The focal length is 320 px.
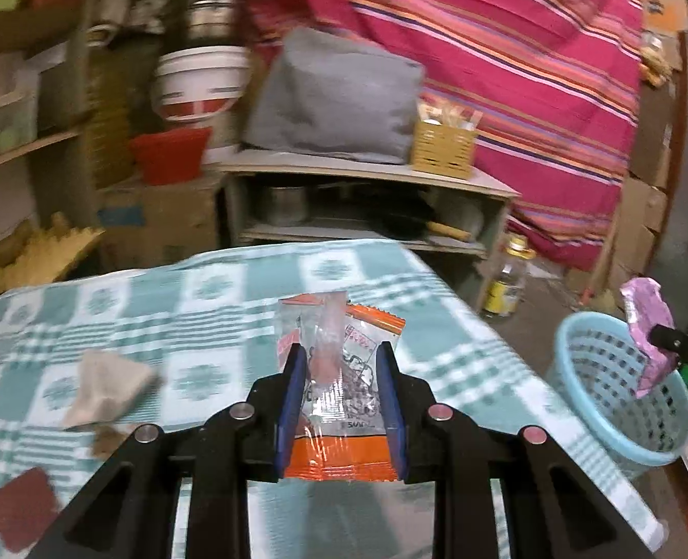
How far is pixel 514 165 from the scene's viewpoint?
103.8 cm

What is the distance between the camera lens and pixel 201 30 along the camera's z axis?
624 millimetres

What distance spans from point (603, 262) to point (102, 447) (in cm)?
183.5

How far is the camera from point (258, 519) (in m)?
0.159

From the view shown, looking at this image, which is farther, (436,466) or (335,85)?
(335,85)

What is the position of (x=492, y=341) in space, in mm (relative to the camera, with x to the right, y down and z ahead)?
(165, 69, 321)

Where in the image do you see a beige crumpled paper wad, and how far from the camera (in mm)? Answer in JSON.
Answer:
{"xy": [107, 392], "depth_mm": 194}

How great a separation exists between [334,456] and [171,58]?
102.6 centimetres

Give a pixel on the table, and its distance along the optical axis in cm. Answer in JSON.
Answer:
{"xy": [217, 318], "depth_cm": 33.2}

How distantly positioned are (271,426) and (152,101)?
1093 millimetres

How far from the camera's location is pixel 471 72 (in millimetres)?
866

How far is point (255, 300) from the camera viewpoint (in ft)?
1.206

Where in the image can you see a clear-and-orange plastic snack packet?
(340,374)

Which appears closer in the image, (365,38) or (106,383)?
(106,383)

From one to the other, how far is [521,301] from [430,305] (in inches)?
46.17

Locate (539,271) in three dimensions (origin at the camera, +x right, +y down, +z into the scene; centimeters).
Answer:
(101.6, -3.9, 142.7)

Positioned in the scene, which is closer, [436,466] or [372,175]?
[436,466]

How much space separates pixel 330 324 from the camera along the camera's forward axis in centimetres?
13.2

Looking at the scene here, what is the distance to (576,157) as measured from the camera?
40.11 inches

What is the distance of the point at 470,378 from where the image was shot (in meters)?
0.279
